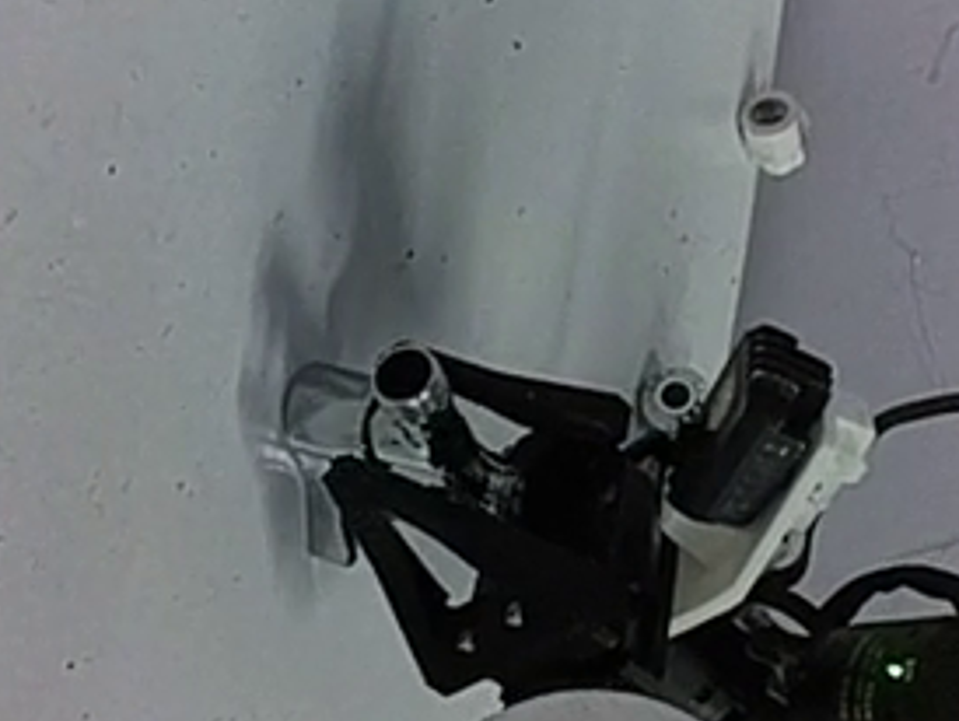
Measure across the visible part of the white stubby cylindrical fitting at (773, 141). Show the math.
Physical size ≈ 5.6 cm
Opposite edges: (773, 89), (773, 176)
Apparent size = 176 - 89 = 87 px
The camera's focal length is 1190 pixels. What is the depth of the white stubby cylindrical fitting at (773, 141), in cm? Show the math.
Distance from the camera = focal length × physical size / apparent size = 1190 × 5.6 / 87 = 76.6 cm
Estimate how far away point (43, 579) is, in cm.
26.3
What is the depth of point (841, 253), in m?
0.805
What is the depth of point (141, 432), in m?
0.294
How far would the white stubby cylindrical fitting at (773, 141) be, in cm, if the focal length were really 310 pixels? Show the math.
Distance from the camera = focal length × physical size / apparent size = 310 × 5.6 / 87 = 20.0 cm
